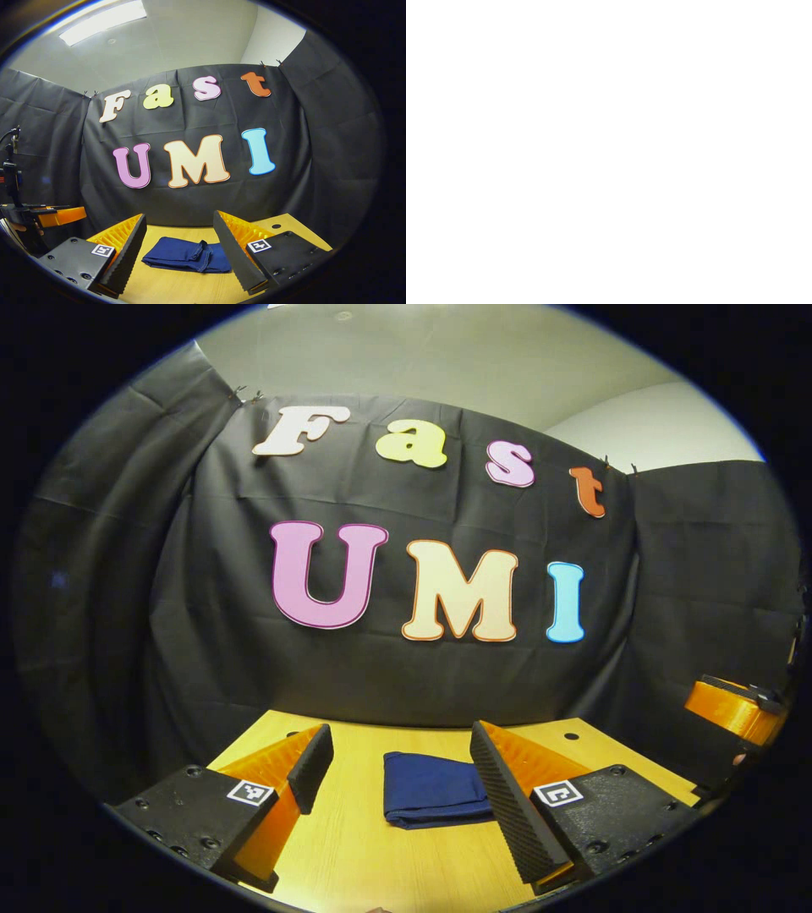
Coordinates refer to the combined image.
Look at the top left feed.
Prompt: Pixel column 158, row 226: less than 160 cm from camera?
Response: yes

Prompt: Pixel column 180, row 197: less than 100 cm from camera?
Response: yes

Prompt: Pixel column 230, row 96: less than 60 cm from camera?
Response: no

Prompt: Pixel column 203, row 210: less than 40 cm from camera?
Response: no

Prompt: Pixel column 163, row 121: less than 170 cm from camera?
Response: yes

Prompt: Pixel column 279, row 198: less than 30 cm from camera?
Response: no

